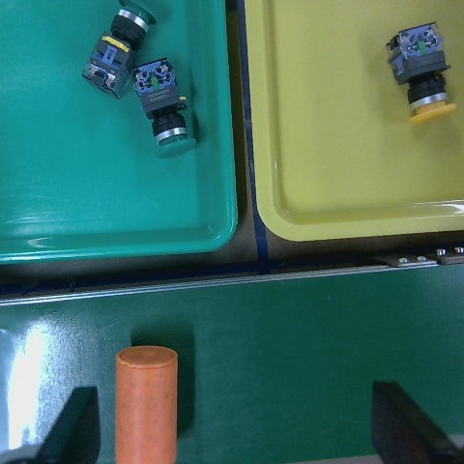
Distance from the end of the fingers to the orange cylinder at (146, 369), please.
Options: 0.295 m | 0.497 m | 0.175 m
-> 0.175 m
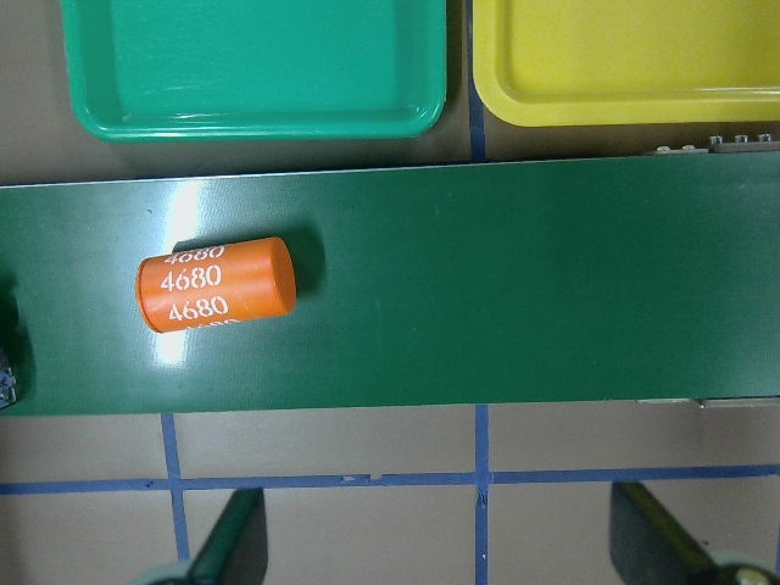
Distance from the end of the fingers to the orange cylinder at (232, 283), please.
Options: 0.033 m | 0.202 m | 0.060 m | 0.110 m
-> 0.202 m
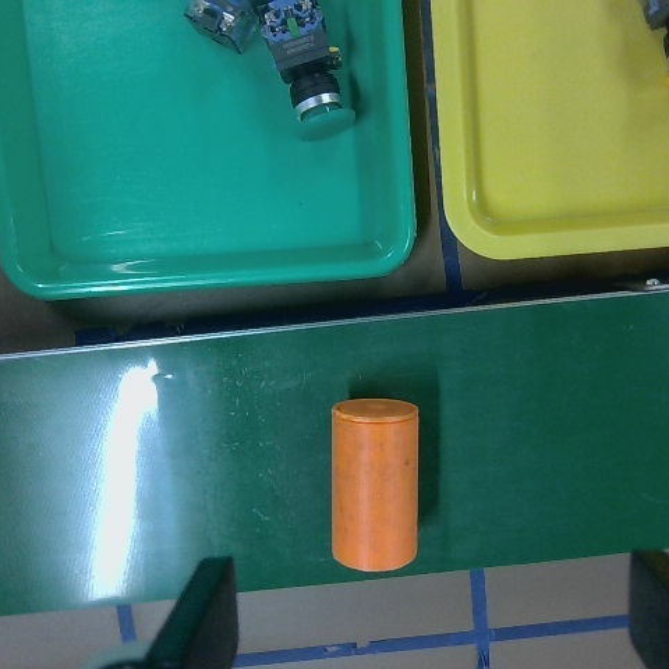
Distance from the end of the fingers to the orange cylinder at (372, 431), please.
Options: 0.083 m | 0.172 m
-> 0.172 m
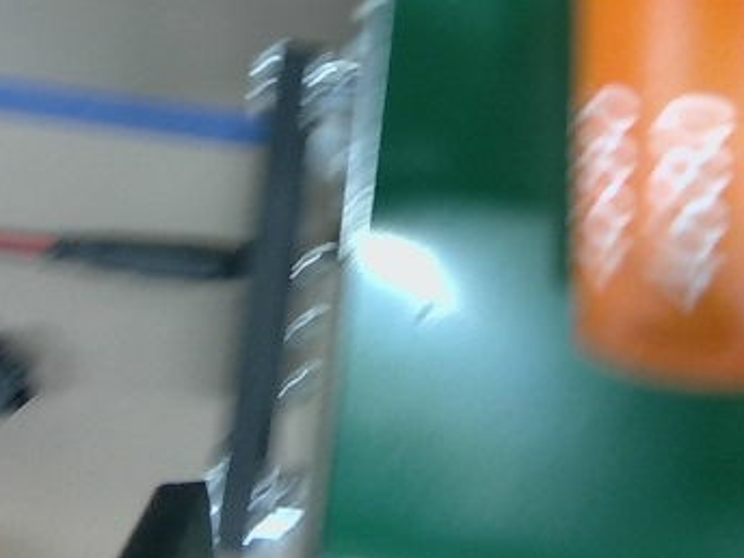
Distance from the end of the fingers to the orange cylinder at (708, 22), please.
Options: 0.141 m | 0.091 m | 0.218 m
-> 0.091 m
